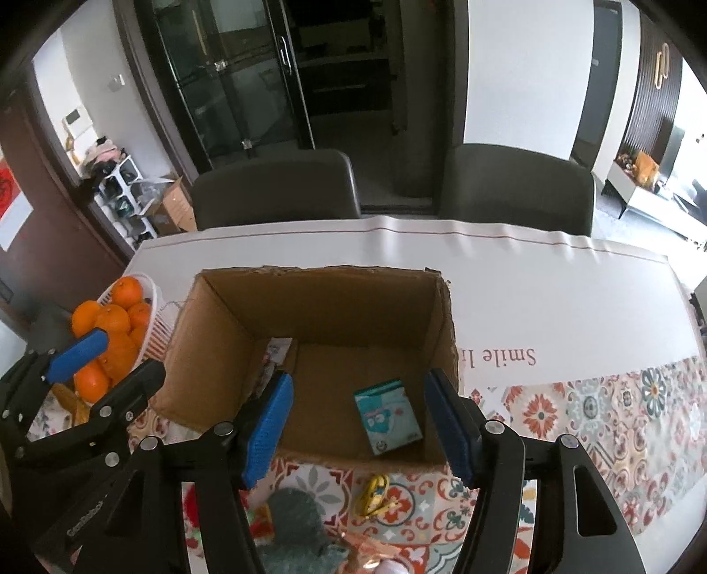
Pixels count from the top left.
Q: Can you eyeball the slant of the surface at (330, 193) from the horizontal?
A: 68°
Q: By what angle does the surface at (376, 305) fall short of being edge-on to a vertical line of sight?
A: 1°
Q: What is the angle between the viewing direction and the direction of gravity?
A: 37°
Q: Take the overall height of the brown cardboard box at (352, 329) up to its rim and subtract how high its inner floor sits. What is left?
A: 141 mm
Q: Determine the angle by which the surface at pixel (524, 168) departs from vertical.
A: 36°
